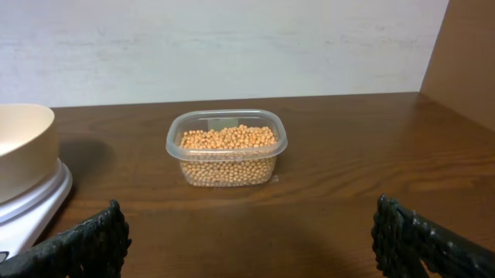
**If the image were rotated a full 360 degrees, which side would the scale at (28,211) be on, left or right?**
Left

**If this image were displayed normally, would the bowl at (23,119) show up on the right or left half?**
Left

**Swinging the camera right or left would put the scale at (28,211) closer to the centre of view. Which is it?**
Left

